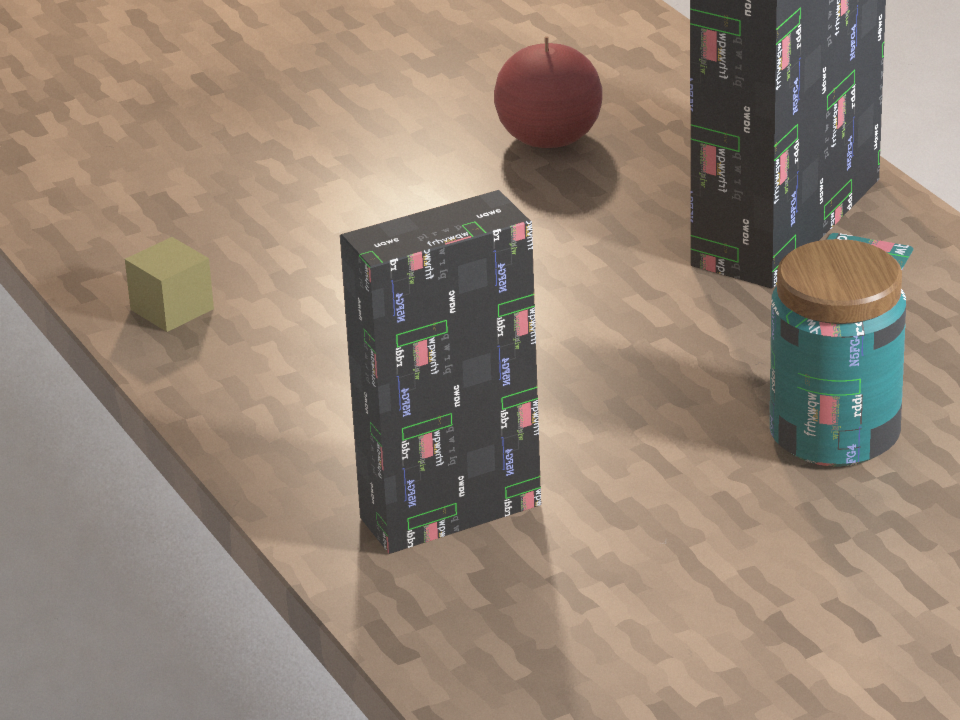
Input: Tell me which of the jar at pixel (837, 352) and pixel (558, 144) sits nearer to the lens.
a. the jar at pixel (837, 352) b. pixel (558, 144)
Output: a. the jar at pixel (837, 352)
Input: For this image, determine the depth of the box at pixel (443, 369).
a. 12.47 m b. 1.67 m c. 3.27 m d. 6.38 m
Output: b. 1.67 m
Input: Guess how far pixel (890, 433) is from the lens.
a. 3.50 m b. 1.77 m c. 6.90 m d. 13.62 m
Output: b. 1.77 m
Input: What's the distance from my viewpoint to the block at pixel (169, 284)?
a. 1.90 m b. 0.60 m c. 0.88 m d. 1.30 m
Output: a. 1.90 m
